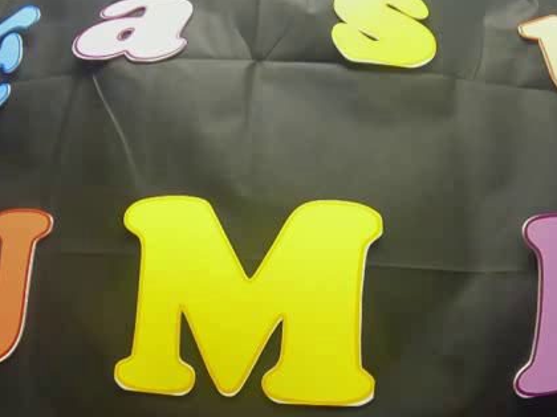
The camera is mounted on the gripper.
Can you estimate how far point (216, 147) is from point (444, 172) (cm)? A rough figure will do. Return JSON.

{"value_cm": 35}

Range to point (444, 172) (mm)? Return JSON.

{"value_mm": 618}

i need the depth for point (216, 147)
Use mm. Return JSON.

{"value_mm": 644}

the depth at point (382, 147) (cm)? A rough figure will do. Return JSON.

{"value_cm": 64}

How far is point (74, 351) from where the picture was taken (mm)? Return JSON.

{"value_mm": 540}

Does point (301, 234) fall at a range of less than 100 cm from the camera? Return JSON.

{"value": true}

